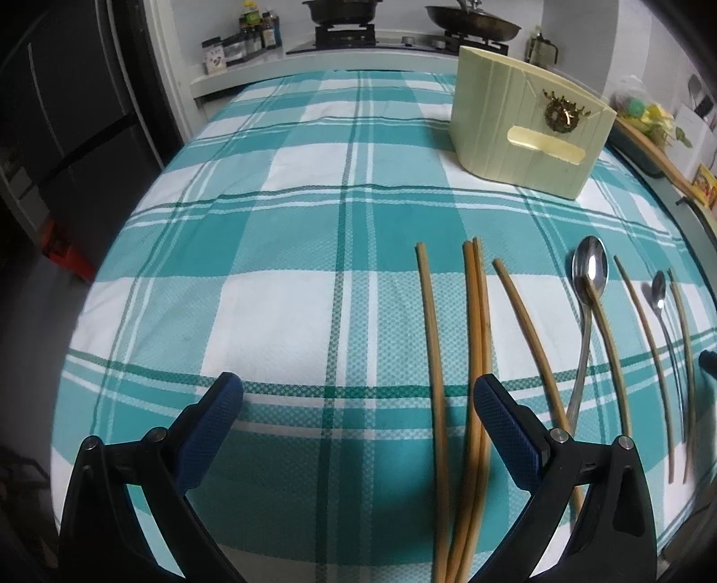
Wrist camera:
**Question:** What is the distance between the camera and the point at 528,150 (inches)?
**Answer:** The point at 528,150 sits about 7.7 inches away.

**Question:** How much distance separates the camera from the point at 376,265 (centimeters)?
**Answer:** It's roughly 17.9 centimeters from the lens.

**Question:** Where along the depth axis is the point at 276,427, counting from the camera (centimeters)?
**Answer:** Estimated at 12.7 centimeters.

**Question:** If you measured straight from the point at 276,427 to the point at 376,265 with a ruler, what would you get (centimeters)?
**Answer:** That's roughly 11.5 centimeters.

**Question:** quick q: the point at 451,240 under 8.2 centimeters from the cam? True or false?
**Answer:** False.

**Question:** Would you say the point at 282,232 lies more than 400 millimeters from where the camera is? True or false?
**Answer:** False.

